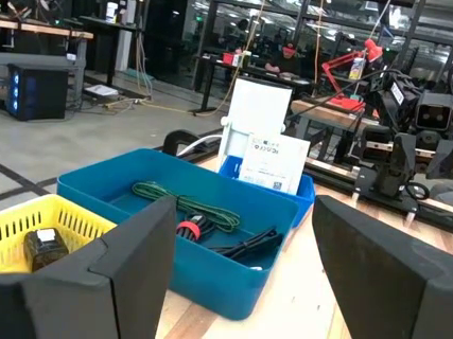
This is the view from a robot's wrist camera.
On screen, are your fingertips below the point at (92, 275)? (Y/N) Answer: N.
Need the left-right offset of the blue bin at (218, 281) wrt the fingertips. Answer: Maybe 0.9 centimeters to the left.
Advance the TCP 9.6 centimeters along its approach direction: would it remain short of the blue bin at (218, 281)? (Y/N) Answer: Y.
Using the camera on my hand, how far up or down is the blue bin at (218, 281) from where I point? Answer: 16.5 centimeters down.
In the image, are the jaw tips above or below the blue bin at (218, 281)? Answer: In the image, the jaw tips are above the blue bin at (218, 281).
